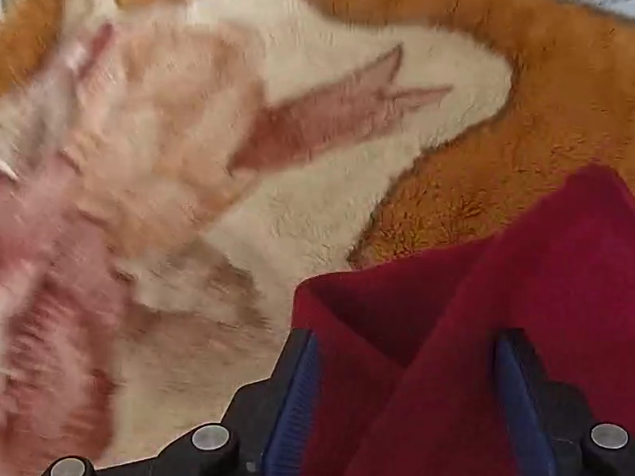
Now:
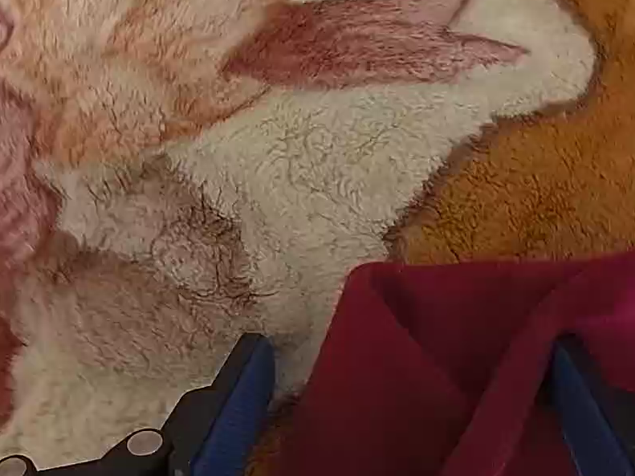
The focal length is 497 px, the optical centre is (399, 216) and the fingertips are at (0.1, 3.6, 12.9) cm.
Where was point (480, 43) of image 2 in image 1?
[409, 95]
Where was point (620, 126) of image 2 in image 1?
[539, 121]
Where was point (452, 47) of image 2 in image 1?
[386, 105]
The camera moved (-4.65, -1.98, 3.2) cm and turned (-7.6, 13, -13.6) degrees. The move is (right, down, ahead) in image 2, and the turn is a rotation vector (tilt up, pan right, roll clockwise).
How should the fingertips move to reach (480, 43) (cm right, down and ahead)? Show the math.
In image 1: (409, 95)
Lens distortion: small
Without the rotation = (409, 95) rotated by (7.6, -13, 13.6) degrees = (332, 13)
Shift in x = 332 - 480 = -148 px
Pixels from centre = 332 - 399 = -67 px
Depth = (focal length * move right - pixels from centre * move ahead) / shift = (497 * (-4.65) - (-67) * 3.2) / (-148) = (-2311.05 - (-214.4)) / (-148) = -2096.65 / (-148) = 14.2 cm
Right of the camera ≈ 2.5 cm
Down from the camera ≈ -5.2 cm
Offset = (right, down, depth) - fingertips = (2.5, -5.2, 14.2) - (0.1, 3.6, 12.9) = (2.4, -8.8, 1.3) cm
Would the fingertips close on that exact spot? no
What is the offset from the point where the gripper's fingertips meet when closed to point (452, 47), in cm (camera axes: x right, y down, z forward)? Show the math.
In image 1: (386, 105)
Lens distortion: small
Without the rotation = (386, 105) rotated by (7.6, -13, 13.6) degrees = (306, 16)
Shift in x = 306 - 452 = -146 px
Pixels from centre = 306 - 399 = -93 px
Depth = (focal length * move right - pixels from centre * move ahead) / shift = (497 * (-4.65) - (-93) * 3.2) / (-146) = (-2311.05 - (-297.6)) / (-146) = -2013.45 / (-146) = 13.8 cm
Right of the camera ≈ 1.6 cm
Down from the camera ≈ -4.9 cm
Offset = (right, down, depth) - fingertips = (1.6, -4.9, 13.8) - (0.1, 3.6, 12.9) = (1.5, -8.5, 0.9) cm
Would the fingertips close on that exact spot? no
